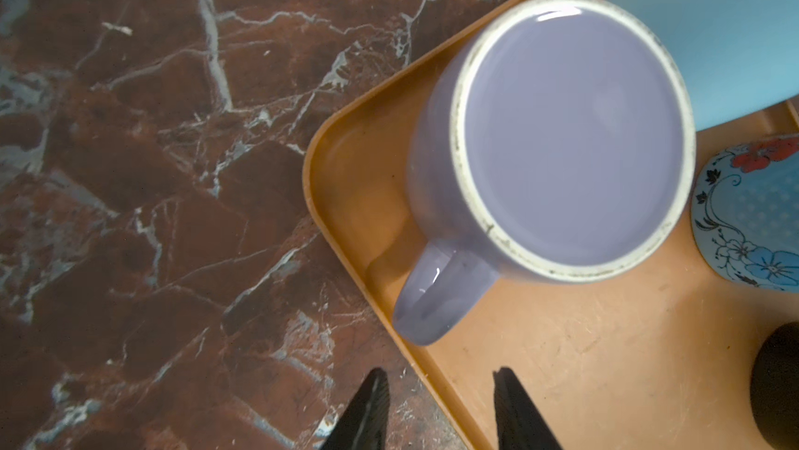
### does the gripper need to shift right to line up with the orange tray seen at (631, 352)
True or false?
True.

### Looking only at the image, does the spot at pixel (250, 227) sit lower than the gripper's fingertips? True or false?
False.

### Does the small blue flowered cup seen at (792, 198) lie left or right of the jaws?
Right.

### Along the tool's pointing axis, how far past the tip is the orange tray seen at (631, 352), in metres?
Roughly 0.07m.

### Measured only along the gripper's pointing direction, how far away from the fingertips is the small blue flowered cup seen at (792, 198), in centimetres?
Roughly 7cm.

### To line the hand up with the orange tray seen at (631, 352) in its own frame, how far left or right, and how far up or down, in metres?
0.11m to the right; 0.07m down.

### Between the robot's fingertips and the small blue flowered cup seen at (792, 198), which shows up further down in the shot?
The robot's fingertips.

